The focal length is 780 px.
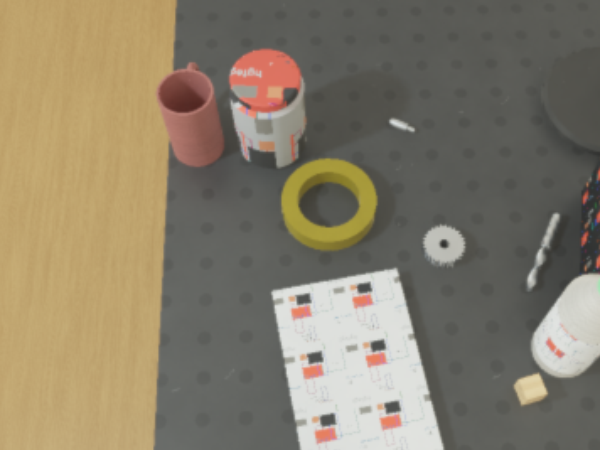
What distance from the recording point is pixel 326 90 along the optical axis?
3.412 ft

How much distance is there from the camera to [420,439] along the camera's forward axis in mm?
804

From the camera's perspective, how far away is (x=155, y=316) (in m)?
1.88

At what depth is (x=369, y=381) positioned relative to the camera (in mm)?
835

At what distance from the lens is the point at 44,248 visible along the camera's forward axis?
1.97 metres

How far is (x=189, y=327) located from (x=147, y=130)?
132.4 cm

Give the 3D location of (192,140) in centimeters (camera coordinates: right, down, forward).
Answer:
(-12.7, -9.9, 94.0)

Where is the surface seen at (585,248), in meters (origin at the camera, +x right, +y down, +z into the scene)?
(0.335, 0.027, 0.897)

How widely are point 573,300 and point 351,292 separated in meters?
0.25

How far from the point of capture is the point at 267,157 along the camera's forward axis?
95.8cm

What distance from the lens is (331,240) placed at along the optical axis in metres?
0.91

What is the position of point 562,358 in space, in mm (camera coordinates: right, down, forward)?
(277, 140, 802)

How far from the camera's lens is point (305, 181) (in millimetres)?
949

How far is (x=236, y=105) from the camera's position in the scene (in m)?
0.90
